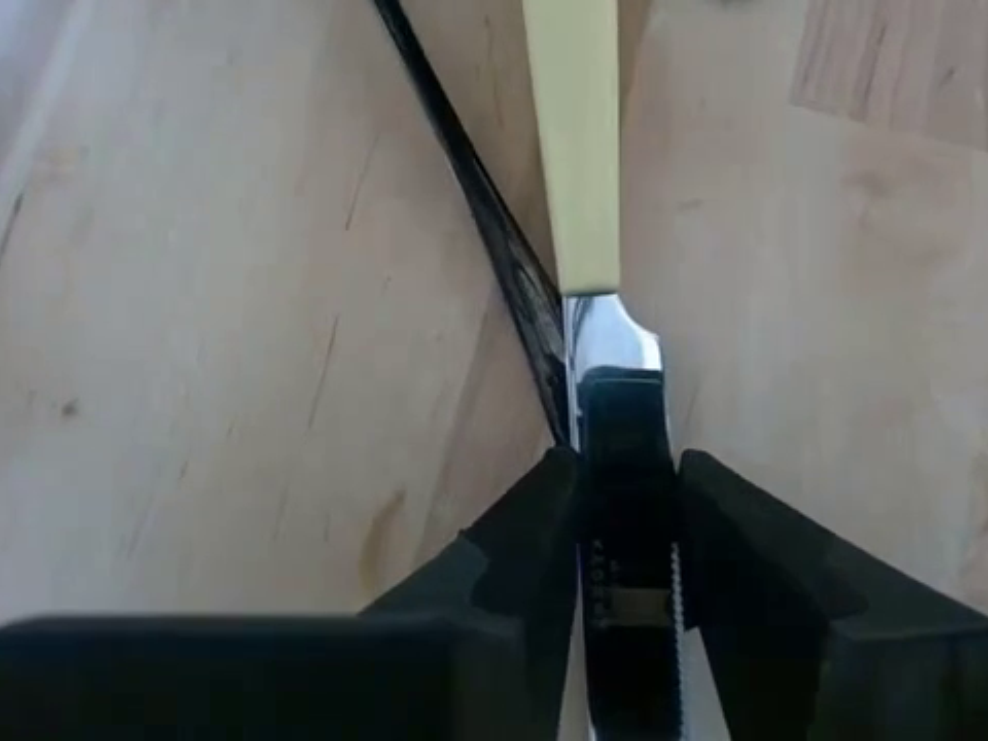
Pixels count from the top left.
1. I need the distance between the fingertips and the cream handle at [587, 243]. Reply in plain English.
Right now, the cream handle is 3.9 centimeters from the gripper tips.
